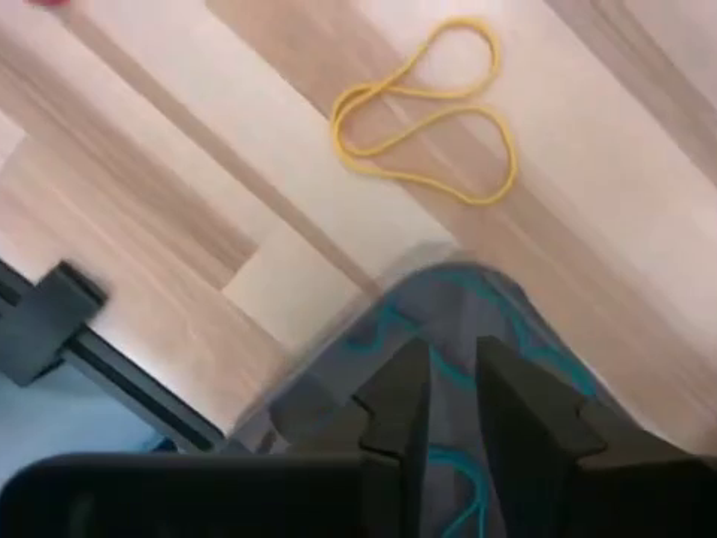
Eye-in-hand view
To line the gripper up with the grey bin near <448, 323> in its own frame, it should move 0.007 metres right and 0.042 metres down.
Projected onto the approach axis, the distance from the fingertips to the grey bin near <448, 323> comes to 0.101 metres.
